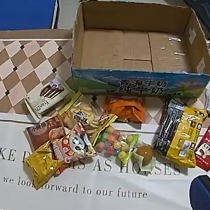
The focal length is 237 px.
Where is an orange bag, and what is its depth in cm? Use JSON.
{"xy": [125, 109], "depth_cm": 56.3}
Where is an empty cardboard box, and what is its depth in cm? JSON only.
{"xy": [139, 45], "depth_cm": 68.5}
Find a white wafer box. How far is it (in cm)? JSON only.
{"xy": [48, 97], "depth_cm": 58.1}
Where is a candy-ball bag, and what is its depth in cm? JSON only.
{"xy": [115, 143], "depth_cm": 52.6}
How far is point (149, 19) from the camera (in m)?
0.67
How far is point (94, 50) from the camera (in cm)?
67.9
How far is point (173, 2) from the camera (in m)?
1.97
